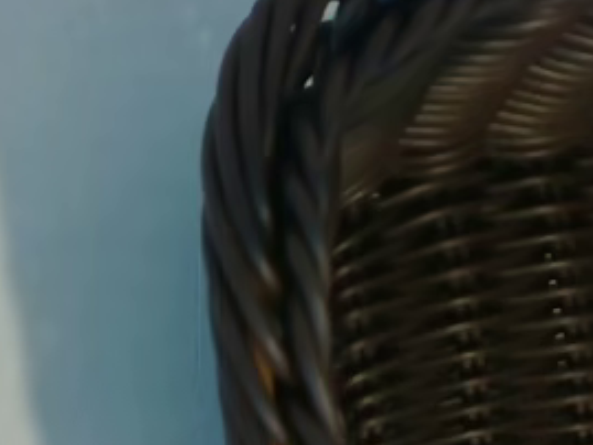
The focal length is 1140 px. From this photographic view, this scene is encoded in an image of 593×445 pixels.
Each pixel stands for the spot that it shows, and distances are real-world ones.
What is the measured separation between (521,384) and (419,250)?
2.9cm

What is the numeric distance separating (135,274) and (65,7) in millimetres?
41

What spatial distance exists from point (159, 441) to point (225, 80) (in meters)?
0.082

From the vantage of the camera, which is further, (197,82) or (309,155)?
(197,82)

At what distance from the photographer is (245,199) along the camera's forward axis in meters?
0.113

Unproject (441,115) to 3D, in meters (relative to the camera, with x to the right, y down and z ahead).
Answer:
(0.021, -0.015, 0.161)

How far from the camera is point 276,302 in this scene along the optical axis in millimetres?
115

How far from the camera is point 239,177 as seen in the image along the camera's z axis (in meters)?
0.113

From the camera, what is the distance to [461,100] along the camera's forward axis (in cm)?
15.8

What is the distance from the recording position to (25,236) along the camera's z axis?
0.172 metres

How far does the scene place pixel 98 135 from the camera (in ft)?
0.571

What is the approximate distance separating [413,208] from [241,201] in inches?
2.64

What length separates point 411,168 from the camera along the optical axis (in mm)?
173

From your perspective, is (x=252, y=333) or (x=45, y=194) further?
(x=45, y=194)

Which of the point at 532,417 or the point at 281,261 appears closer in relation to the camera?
the point at 281,261

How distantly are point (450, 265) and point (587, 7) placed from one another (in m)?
0.057

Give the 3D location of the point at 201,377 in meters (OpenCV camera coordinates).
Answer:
(-0.015, 0.025, 0.180)

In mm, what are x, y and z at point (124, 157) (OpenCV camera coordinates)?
(-26, -10, 175)

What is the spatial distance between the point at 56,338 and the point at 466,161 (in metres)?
0.068

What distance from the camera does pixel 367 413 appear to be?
177 millimetres

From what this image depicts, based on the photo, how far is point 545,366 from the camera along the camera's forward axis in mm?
184
